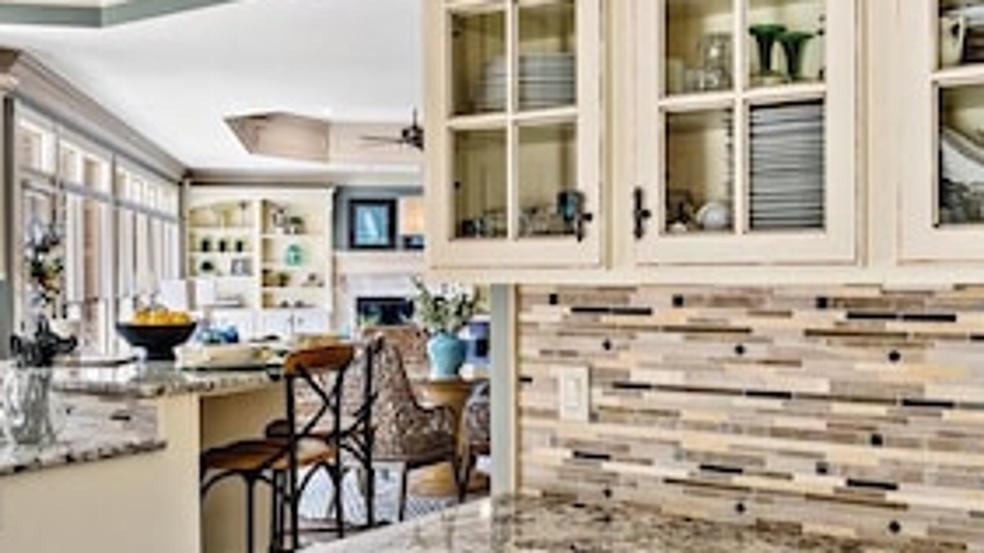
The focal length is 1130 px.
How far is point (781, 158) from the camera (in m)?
1.79
